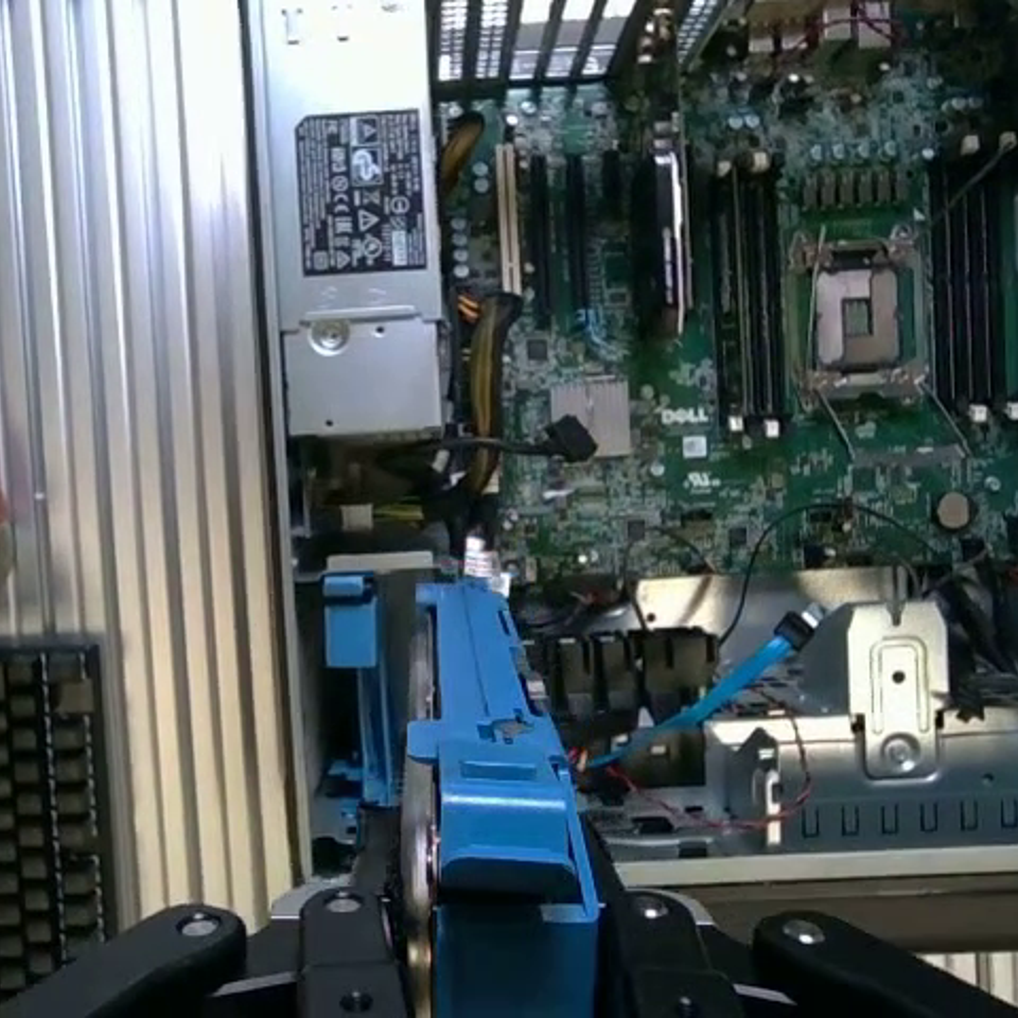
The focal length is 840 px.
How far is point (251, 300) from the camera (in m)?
0.507
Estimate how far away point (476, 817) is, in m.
0.101
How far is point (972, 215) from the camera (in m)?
0.470
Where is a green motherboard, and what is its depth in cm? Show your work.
Position in the image: (683, 486)
Endpoints: (713, 71), (768, 566)
Size in pixels = √((768 - 713)² + (566 - 71)²) = 498 px
True size ≈ 28.6 cm
Distance = focal length × true size / size in pixels = 840 × 28.6 / 498 = 48.2 cm
